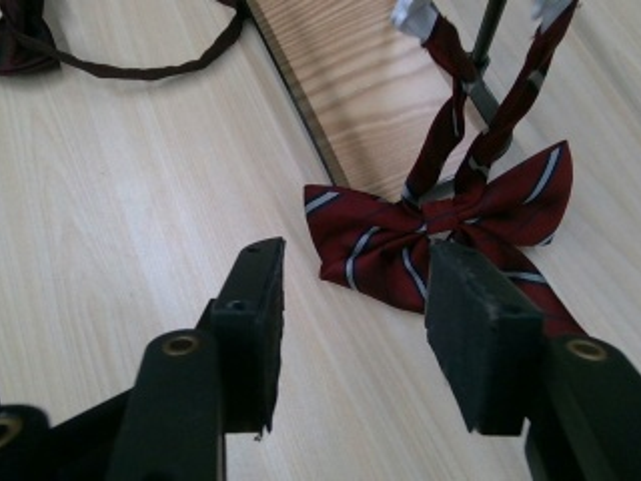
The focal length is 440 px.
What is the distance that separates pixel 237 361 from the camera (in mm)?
73

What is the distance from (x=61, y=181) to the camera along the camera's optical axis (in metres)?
0.274

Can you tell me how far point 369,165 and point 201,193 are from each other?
103 millimetres

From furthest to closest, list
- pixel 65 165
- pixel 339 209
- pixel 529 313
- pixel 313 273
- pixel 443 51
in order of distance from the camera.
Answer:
pixel 65 165 > pixel 313 273 > pixel 339 209 > pixel 443 51 > pixel 529 313

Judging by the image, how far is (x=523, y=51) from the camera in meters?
0.268

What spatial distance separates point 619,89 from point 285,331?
0.796ft

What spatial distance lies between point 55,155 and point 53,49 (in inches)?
2.56

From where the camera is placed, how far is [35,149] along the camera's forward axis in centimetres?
28.0

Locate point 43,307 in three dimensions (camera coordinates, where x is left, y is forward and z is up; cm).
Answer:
(16.7, 25.7, -4.1)

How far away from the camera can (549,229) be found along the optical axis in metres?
0.225

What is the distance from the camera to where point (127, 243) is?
0.859 feet

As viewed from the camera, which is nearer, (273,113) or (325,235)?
(325,235)

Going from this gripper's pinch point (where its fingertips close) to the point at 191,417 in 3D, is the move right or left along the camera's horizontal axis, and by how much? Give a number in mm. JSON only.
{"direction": "left", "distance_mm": 24}

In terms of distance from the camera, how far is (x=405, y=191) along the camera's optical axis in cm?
20.8

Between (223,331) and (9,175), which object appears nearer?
(223,331)

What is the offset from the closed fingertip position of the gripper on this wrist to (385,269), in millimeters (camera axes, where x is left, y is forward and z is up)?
(-27, 114, -7)

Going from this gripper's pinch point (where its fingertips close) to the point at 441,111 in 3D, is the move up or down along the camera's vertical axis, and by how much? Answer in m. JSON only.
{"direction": "up", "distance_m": 0.060}

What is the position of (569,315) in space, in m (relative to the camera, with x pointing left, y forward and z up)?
(-0.132, 0.231, -0.040)

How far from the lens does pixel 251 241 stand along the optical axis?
0.256 meters

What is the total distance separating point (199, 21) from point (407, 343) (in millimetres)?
246

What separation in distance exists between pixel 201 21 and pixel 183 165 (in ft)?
0.336

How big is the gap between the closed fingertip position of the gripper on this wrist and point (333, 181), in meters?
0.138

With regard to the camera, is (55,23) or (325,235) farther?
(55,23)

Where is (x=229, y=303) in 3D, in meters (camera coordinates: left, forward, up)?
(0.016, 0.074, -0.011)

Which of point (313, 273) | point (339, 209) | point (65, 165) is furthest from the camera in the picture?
point (65, 165)

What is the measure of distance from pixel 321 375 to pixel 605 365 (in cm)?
18.8

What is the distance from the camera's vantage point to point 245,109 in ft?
0.895
